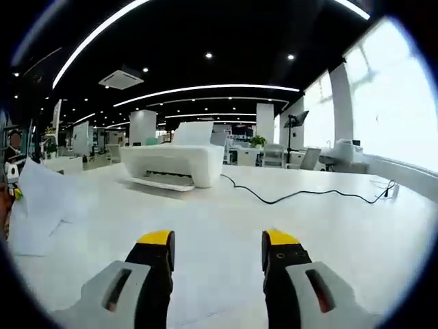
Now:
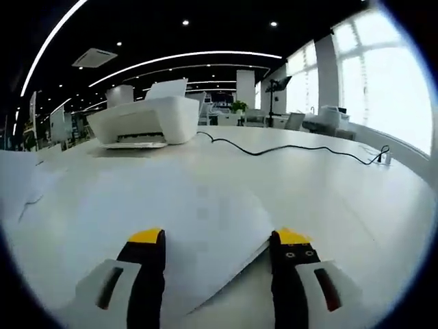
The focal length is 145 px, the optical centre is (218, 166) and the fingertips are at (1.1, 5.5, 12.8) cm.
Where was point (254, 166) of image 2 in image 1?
[269, 216]
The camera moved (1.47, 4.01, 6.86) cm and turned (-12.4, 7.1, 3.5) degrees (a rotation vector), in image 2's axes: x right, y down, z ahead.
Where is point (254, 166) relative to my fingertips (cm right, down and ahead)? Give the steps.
Same point in image 1: (269, 216)
Lens distortion: too large to triangulate
Depth by eye ≈ 27.9 cm
Right of the camera ≈ 7.1 cm
Down from the camera ≈ 0.0 cm
Offset = (right, down, depth) − fingertips = (7.1, 0.0, 27.9) − (1.1, 5.5, 12.8) = (6.0, -5.5, 15.1) cm
Between the fingers? no
